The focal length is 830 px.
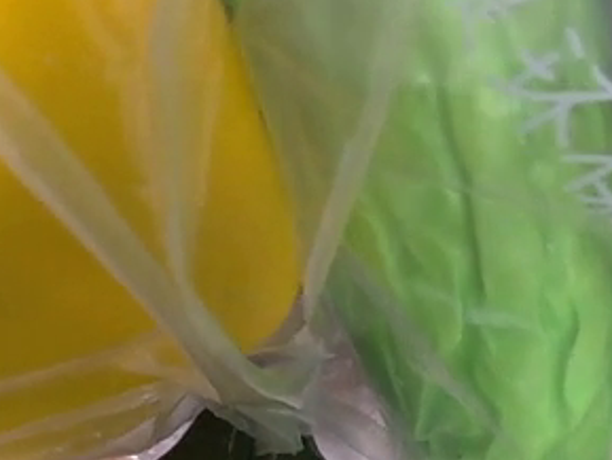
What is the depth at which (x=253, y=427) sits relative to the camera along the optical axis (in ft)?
0.375

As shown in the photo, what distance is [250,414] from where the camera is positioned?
119 mm

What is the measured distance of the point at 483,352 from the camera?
16.3 centimetres

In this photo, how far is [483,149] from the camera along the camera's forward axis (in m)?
0.154
